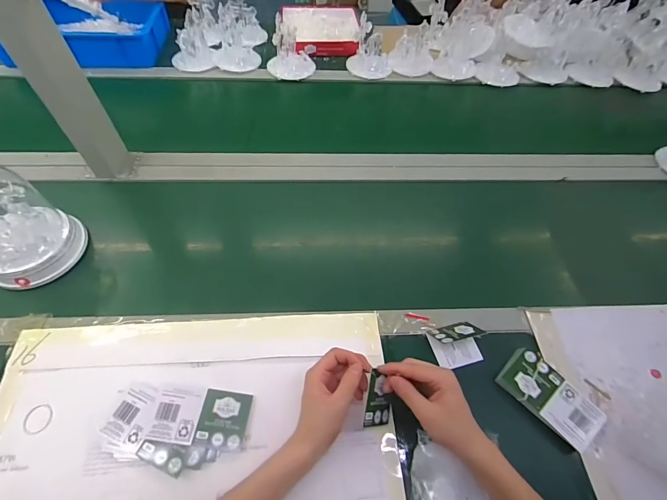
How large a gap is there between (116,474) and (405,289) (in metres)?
0.80

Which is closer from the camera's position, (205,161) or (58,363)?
(58,363)

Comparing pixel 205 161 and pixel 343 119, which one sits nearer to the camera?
pixel 205 161

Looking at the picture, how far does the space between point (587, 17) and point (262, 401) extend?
4.376 feet

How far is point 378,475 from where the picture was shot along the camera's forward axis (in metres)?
0.44

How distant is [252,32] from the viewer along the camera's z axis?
102.8 centimetres

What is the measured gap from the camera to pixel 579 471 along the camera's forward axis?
453mm

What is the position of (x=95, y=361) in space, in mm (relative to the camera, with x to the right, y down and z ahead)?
(-343, 162, 498)

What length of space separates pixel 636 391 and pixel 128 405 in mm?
716

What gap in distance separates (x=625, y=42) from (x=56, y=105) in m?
1.46

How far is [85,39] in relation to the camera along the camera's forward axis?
0.85 m

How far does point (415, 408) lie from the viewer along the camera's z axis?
0.42 metres

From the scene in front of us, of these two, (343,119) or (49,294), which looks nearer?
(49,294)

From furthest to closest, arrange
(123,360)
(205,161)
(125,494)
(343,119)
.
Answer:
(343,119), (205,161), (123,360), (125,494)

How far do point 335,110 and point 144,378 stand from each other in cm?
89.7

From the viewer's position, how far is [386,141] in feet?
3.68

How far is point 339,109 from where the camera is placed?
3.532ft

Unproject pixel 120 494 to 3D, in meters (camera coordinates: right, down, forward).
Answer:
(-0.260, 0.299, 0.420)

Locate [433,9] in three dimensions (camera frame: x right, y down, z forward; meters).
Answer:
(0.302, -0.724, 1.039)

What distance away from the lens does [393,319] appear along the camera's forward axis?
1.839 feet

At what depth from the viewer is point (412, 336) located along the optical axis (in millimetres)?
546

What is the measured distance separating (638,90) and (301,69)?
0.94m

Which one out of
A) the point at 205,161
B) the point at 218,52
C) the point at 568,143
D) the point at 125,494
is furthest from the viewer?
the point at 568,143
